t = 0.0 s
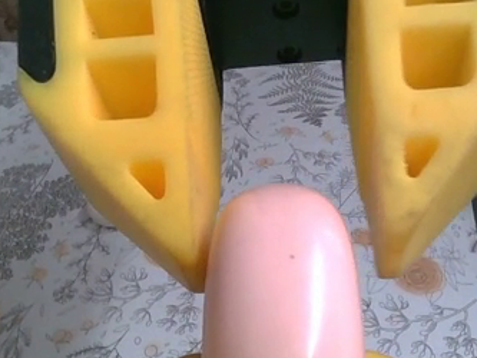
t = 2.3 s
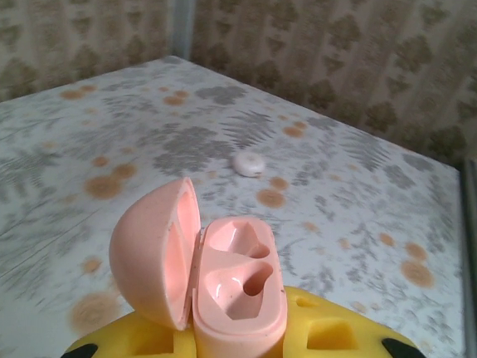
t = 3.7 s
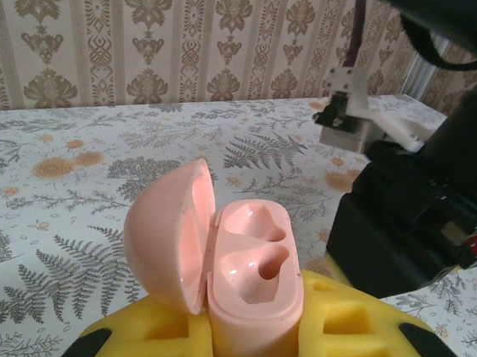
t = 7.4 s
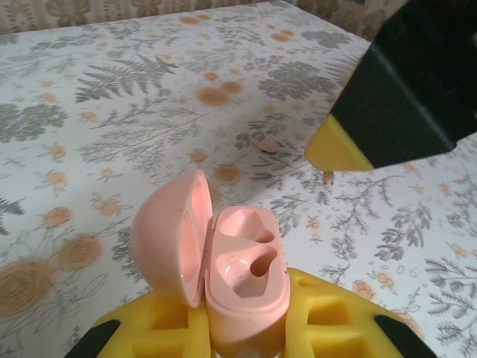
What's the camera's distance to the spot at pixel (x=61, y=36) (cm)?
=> 43.4 cm.
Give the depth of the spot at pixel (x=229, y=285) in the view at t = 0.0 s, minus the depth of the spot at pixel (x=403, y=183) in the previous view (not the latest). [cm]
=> -8.2 cm.
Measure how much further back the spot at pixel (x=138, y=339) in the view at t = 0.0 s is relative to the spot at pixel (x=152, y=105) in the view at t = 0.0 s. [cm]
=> 31.0 cm.
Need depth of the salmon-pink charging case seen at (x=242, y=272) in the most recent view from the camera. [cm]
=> 7.7 cm.
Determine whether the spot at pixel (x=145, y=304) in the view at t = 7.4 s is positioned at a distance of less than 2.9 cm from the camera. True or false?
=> False.
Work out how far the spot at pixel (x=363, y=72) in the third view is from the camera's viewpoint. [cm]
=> 20.1 cm.
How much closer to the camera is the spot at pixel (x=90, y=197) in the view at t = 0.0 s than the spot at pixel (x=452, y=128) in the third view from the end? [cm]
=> 56.9 cm.
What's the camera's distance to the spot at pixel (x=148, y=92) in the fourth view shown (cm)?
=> 37.2 cm.
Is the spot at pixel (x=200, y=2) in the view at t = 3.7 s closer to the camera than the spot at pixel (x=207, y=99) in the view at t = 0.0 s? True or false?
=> False.
